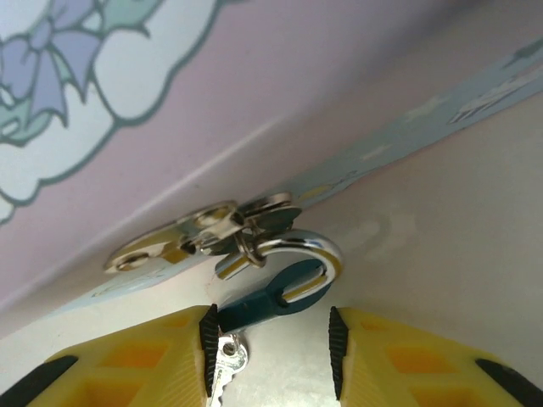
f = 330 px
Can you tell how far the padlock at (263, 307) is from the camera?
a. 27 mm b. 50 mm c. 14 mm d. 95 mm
d.
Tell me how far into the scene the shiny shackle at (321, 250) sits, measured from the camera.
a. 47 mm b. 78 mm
b.
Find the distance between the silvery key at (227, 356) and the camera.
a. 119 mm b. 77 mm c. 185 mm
a.
